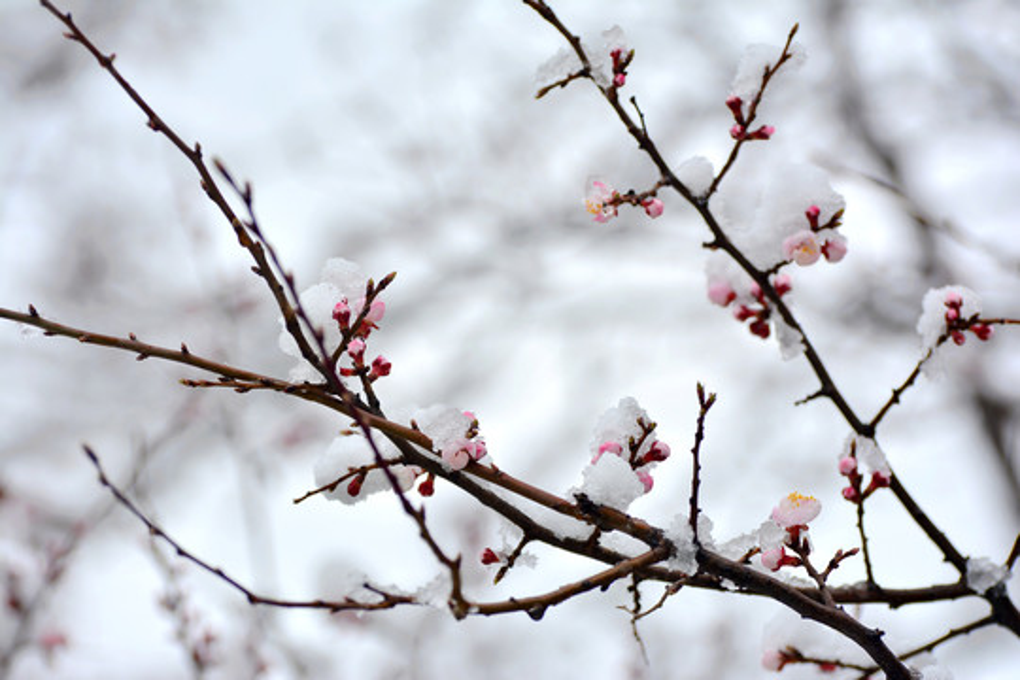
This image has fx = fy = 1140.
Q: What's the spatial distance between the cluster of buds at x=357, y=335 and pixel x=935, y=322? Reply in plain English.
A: The distance of the cluster of buds at x=357, y=335 from pixel x=935, y=322 is about 19.8 centimeters.
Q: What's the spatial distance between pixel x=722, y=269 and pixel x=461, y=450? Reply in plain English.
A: The distance of pixel x=722, y=269 from pixel x=461, y=450 is about 12.8 centimeters.
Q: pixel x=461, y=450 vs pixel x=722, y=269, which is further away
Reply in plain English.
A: Comparing pixel x=461, y=450 with pixel x=722, y=269, the object at greater depth is pixel x=722, y=269.
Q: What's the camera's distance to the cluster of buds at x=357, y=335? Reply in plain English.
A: The cluster of buds at x=357, y=335 has a depth from the camera of 36.8 centimeters.
